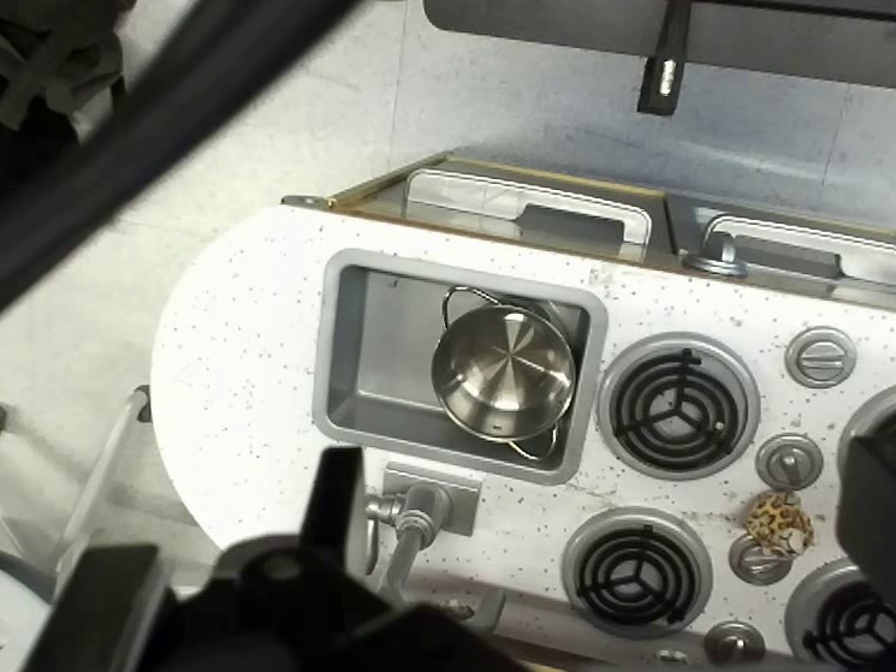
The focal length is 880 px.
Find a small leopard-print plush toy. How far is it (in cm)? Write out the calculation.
Location: (782, 535)
Endpoints: (761, 495), (796, 555)
Span in pixels = √((796 − 761)² + (555 − 495)²) = 69 px
True span ≈ 5.8 cm
Distance from the camera = focal length × true span / span in pixels = 880 × 5.8 / 69 = 74.0 cm
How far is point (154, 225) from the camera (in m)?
1.415
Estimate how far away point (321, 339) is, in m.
0.822
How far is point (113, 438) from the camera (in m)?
1.504
